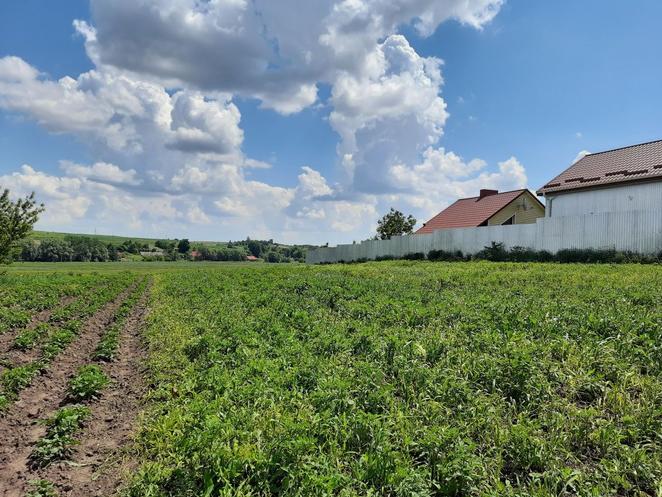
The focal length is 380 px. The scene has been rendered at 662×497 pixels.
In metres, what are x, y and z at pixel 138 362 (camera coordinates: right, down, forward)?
(-3.57, 2.11, 7.02)

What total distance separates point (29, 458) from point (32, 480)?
2.42ft

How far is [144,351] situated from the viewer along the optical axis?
25.3ft

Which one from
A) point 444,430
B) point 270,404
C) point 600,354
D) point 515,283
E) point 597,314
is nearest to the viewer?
point 444,430

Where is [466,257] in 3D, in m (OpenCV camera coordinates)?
(8.29, 0.56, 23.18)

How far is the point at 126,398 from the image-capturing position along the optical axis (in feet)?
17.3

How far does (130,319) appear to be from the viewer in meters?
11.9

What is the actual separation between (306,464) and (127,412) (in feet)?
9.86

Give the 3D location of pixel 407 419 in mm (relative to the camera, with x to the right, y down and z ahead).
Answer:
(766, 1711, 3799)

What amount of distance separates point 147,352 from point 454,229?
68.6ft

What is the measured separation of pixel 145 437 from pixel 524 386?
4.12m

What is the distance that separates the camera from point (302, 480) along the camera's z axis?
2990 mm

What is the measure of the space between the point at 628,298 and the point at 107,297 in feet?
60.1

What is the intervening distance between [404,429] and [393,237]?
26.8 meters

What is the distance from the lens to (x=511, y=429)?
11.7ft

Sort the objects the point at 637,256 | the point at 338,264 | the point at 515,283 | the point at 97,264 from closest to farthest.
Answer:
the point at 515,283 < the point at 637,256 < the point at 338,264 < the point at 97,264

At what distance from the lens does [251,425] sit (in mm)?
3645

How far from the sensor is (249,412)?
389 centimetres

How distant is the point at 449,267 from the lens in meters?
17.9

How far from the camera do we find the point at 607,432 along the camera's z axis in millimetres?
3516

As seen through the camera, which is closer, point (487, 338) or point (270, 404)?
point (270, 404)

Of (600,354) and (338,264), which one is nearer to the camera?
(600,354)

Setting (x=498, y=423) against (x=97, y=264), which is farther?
(x=97, y=264)
